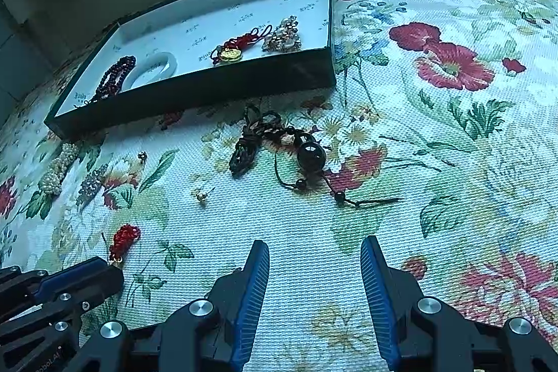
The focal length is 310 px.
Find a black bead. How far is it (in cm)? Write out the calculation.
Pixel: (310, 153)
Edges: (311, 141), (311, 174)
Size in the image = 174 - 141 = 33 px
Real size ≈ 1.9 cm
Depth = focal length * real size / size in the image = 310 * 1.9 / 33 = 17.8 cm
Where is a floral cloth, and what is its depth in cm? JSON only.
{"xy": [543, 149], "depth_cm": 16.0}
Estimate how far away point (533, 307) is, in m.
0.113
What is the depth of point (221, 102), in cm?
24.0
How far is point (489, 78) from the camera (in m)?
0.201
